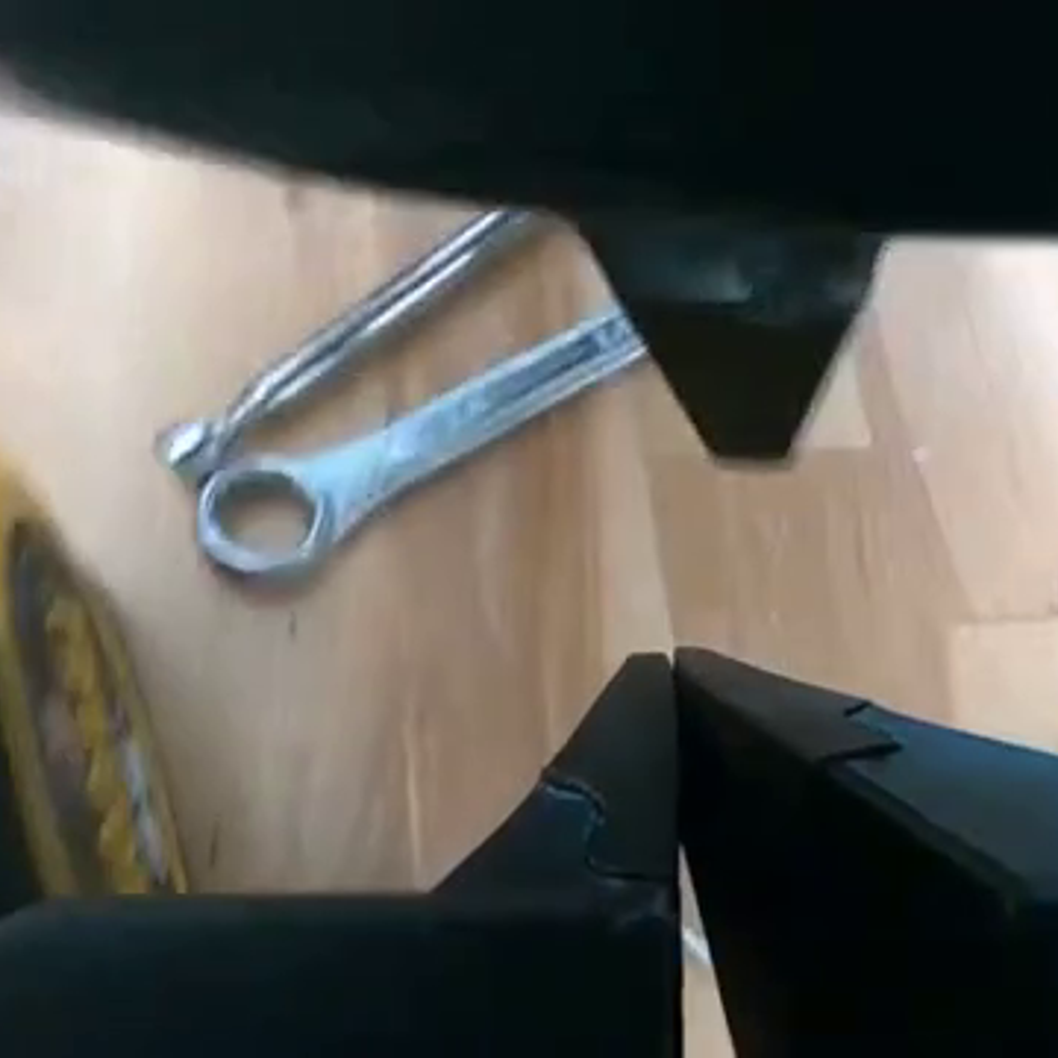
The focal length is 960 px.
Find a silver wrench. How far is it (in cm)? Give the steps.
Pixel: (348, 480)
Edge pixels: (201, 544), (575, 396)
Size in pixels = sqrt((575 - 201)^2 + (544 - 396)^2) = 402 px
True size ≈ 6.6 cm
Depth = focal length * true size / size in pixels = 960 * 6.6 / 402 = 15.8 cm
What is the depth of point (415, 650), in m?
0.147
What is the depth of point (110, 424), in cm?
15.2
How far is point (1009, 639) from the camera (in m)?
0.164
